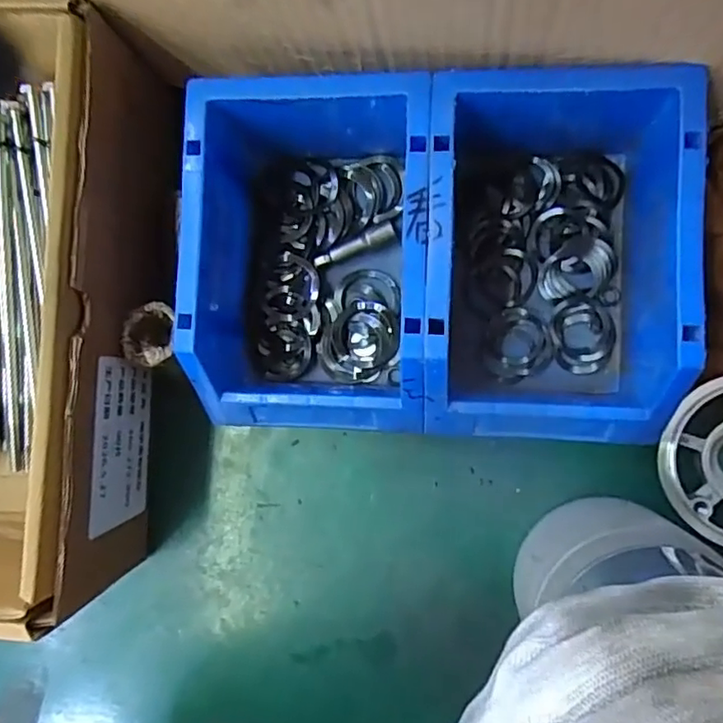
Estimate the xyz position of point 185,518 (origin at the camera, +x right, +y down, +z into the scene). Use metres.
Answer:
(-0.098, 0.087, 0.338)

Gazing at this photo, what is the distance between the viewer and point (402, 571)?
1.045 feet

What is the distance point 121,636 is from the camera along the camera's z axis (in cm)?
33.5

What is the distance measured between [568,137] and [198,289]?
0.646 feet

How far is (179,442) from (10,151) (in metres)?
0.172

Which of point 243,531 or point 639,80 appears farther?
point 243,531

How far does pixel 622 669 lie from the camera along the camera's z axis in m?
0.114

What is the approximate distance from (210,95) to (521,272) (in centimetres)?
17.1

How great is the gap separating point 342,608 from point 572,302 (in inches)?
7.82

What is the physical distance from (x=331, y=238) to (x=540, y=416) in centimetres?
14.3

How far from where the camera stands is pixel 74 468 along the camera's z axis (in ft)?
0.829

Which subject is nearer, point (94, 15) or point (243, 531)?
point (94, 15)

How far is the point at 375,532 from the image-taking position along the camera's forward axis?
1.056 ft

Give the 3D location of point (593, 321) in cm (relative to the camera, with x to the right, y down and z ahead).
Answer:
(11.7, -2.0, 30.6)

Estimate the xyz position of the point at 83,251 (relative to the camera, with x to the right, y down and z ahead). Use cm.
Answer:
(-11.6, -4.6, 25.3)

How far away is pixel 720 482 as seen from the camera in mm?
292

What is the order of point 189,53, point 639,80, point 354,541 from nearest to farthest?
1. point 639,80
2. point 189,53
3. point 354,541

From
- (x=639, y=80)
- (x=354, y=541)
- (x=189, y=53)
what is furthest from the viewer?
(x=354, y=541)

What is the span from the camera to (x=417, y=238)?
25.0 cm

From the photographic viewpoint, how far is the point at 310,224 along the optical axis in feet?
1.063

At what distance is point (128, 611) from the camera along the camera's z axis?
0.335 meters

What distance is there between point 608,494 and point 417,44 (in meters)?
0.228

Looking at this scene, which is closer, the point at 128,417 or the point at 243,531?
the point at 128,417
